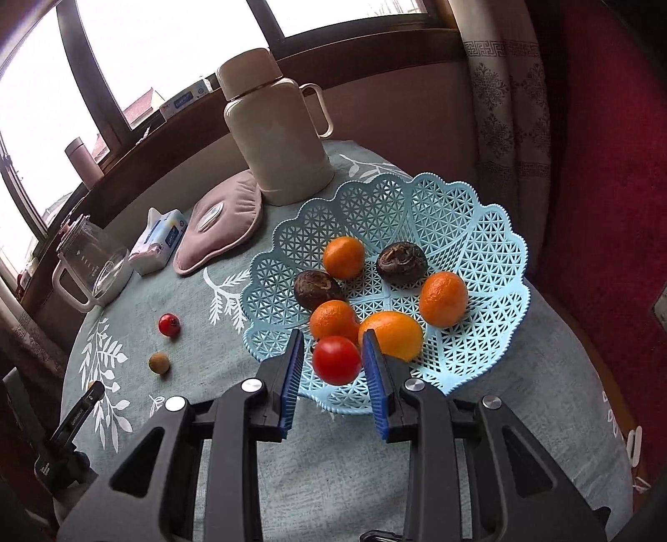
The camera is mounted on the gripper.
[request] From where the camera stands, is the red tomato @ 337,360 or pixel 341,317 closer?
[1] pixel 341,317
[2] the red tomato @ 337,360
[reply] 2
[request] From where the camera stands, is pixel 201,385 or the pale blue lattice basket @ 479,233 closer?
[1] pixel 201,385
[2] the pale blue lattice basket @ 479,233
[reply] 2
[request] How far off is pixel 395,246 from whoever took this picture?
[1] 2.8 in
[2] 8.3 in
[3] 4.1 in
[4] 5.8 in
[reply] 2
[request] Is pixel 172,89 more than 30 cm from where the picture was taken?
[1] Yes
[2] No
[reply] 1
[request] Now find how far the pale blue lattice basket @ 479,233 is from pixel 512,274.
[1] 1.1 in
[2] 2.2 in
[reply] 2
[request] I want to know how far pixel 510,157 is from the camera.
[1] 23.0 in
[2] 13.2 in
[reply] 1
